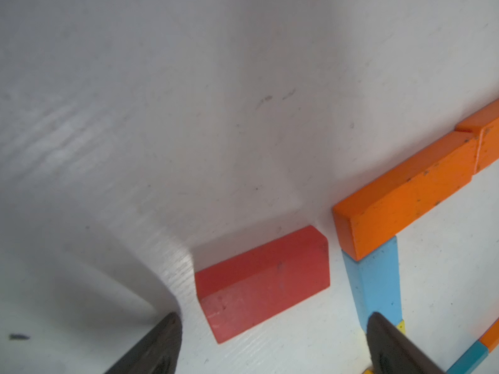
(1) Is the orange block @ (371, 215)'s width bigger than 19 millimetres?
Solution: yes
